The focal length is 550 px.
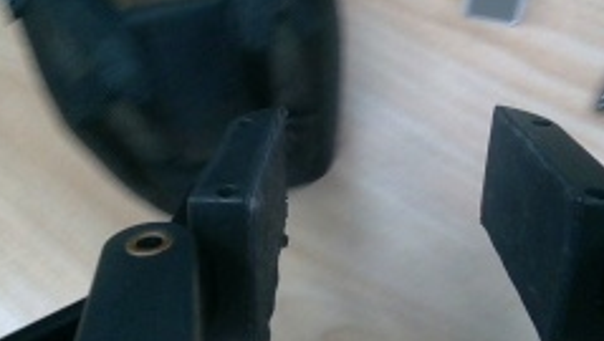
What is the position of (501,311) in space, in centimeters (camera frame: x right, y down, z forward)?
(5.3, 3.7, 14.4)

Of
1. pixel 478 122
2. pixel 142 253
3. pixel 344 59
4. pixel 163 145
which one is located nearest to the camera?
pixel 142 253

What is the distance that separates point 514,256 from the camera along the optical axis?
89 mm

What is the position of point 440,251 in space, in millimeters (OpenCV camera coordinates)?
(39, 23, 154)

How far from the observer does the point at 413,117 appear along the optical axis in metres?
0.177

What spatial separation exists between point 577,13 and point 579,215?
148 mm

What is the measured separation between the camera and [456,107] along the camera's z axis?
17.6cm

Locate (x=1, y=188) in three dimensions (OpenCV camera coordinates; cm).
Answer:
(-9.8, 0.5, 18.5)

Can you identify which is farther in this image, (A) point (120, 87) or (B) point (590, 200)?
(A) point (120, 87)

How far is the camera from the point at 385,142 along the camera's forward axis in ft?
0.570

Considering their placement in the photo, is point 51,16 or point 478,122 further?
point 478,122

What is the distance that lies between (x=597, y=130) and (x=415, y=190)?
2.40 inches

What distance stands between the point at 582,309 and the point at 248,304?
0.152ft

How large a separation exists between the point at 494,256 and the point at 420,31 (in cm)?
8.7

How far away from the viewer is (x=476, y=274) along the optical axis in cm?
15.0

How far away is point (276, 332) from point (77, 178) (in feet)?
0.278

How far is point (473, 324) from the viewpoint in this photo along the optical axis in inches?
5.65

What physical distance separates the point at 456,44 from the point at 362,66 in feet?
0.113

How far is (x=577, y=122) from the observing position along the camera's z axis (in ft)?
0.551

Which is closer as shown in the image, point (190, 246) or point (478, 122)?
point (190, 246)

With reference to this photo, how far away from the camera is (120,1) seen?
222 mm

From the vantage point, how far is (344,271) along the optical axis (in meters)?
0.155

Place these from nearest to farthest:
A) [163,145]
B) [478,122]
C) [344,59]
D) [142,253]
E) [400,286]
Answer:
1. [142,253]
2. [163,145]
3. [400,286]
4. [478,122]
5. [344,59]
